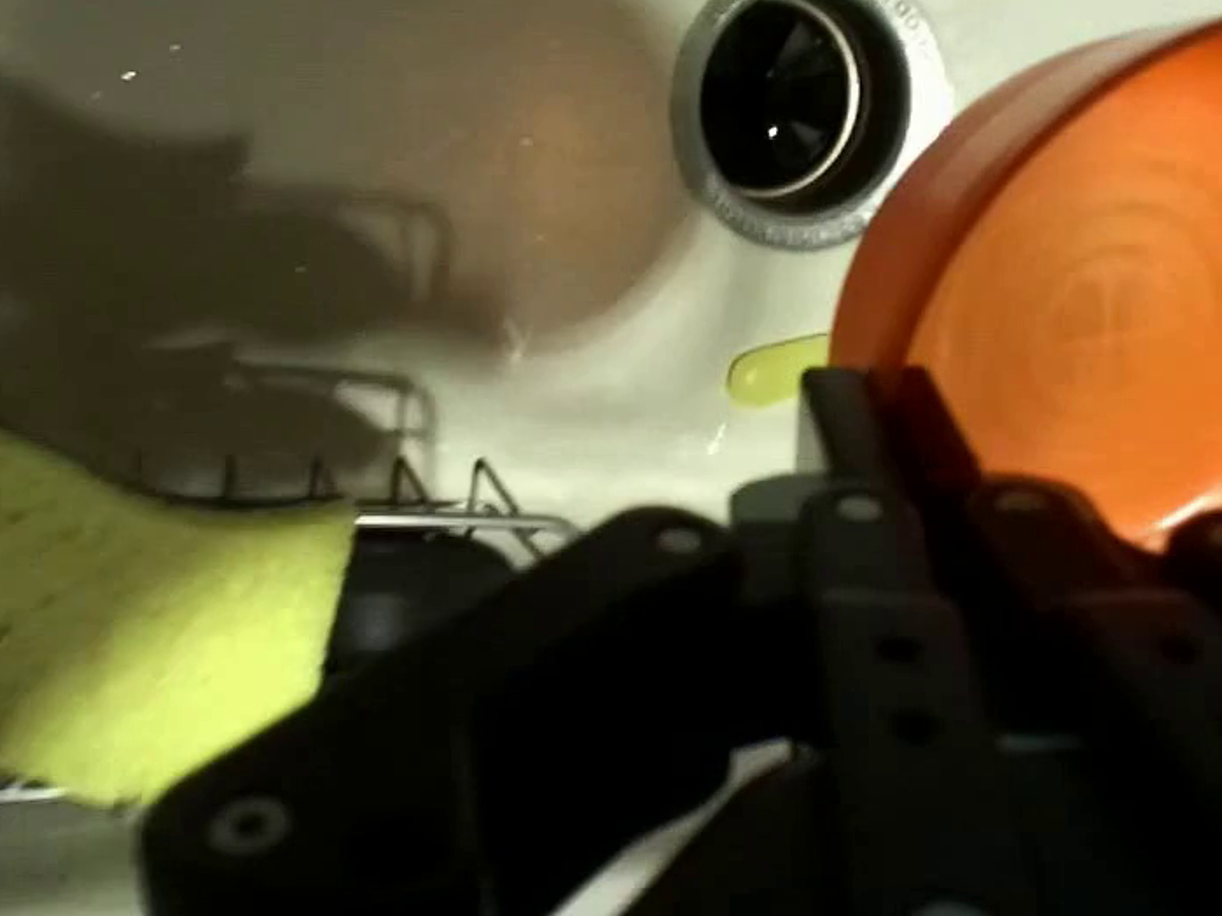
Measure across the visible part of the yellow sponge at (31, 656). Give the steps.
True span ≈ 7.0 cm
Opposite edges: (20, 773), (52, 453)
Span in the image = √((52 - 20)² + (773 - 453)²) = 322 px
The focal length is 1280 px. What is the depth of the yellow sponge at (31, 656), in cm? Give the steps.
Depth = focal length · true span / span in the image = 1280 · 7.0 / 322 = 27.8 cm
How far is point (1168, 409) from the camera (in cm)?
22.3
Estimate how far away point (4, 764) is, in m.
0.268
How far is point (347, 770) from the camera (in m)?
0.091
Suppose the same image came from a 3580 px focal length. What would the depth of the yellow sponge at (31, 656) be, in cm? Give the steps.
Depth = focal length · true span / span in the image = 3580 · 7.0 / 322 = 77.8 cm
